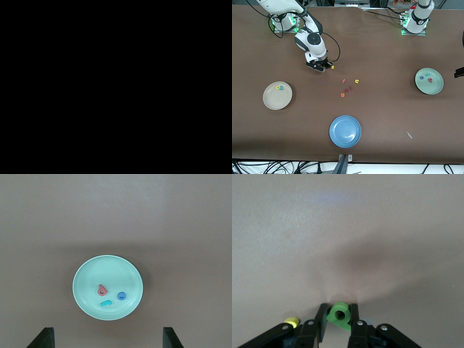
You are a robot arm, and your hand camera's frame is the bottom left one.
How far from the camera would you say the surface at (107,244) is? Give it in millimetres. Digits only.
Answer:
515
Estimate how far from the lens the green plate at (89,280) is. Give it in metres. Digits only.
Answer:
0.538
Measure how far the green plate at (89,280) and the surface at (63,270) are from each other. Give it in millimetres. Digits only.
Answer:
81
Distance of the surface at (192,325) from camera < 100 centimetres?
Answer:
yes
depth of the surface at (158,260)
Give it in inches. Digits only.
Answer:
20.7
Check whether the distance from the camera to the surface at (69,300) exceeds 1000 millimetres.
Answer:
no
